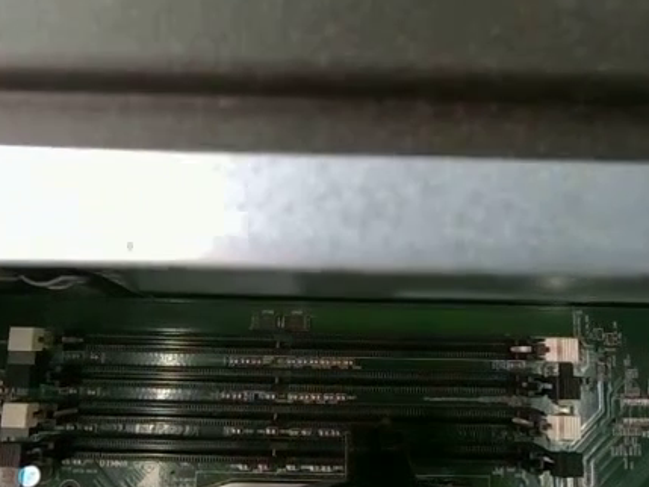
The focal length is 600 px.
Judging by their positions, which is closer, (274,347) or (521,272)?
(521,272)

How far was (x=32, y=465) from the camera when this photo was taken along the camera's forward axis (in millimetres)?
169

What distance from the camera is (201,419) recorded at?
17.8cm

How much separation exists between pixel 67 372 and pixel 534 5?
0.568 feet

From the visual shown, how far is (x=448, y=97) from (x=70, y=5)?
2.2 centimetres

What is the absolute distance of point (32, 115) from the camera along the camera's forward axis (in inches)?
1.38

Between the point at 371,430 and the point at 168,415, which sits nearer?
the point at 371,430

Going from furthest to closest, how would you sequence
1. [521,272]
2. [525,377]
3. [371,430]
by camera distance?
[525,377]
[371,430]
[521,272]

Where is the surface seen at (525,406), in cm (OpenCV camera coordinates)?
(5.9, 4.8, 17.3)

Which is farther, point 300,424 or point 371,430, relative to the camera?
point 300,424

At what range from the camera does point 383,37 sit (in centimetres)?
3.4

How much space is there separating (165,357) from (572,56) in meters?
0.166

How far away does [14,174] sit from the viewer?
0.035m

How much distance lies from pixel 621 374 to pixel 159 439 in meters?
0.141

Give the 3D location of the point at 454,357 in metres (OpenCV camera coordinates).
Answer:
(0.039, 0.034, 0.179)

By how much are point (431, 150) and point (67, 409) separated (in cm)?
16.9

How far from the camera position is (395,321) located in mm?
182

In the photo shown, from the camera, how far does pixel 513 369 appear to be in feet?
0.580

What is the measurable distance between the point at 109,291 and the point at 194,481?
0.063 m

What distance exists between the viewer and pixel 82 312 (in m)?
0.185

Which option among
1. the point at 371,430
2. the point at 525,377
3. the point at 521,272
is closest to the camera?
the point at 521,272

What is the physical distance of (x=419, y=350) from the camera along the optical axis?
7.08 inches

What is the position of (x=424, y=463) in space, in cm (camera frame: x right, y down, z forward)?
(2.9, 6.5, 17.4)
